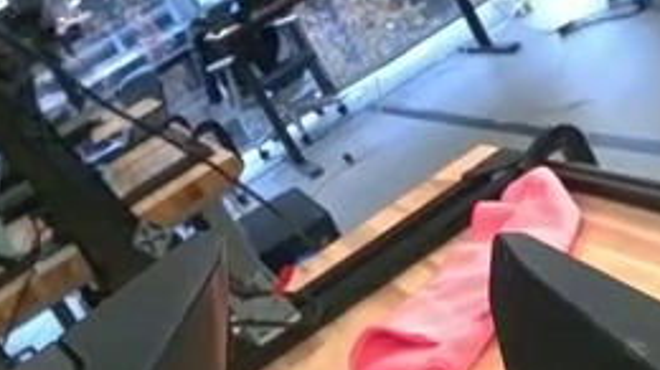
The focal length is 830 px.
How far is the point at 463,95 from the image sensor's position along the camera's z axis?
4.48m

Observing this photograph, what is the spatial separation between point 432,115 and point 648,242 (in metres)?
3.79

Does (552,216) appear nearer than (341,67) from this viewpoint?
Yes

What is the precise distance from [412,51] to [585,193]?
4.13 meters

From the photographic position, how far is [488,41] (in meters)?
5.18

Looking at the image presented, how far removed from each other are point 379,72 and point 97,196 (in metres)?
4.20

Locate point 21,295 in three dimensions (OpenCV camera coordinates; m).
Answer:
(-0.648, 0.230, 1.732)

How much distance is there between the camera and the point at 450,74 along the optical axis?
500.6 cm

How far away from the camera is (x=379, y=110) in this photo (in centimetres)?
499.6

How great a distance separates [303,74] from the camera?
4.74 metres

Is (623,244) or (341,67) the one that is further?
(341,67)

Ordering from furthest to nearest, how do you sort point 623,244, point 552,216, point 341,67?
point 341,67 > point 552,216 > point 623,244

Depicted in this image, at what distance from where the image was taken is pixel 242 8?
4.55m

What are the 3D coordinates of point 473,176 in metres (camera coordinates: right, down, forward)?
(0.156, -0.011, 0.916)

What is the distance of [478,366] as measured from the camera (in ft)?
2.09

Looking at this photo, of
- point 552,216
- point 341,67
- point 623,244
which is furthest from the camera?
point 341,67

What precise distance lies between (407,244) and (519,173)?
13.8 centimetres

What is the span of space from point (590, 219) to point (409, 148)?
3.39 m

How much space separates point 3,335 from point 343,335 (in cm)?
117.6

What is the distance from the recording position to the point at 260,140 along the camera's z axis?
15.681ft

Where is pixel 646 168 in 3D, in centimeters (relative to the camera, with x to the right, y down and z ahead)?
(101.4, -5.7, 269.6)

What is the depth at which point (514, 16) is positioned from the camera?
4964 mm
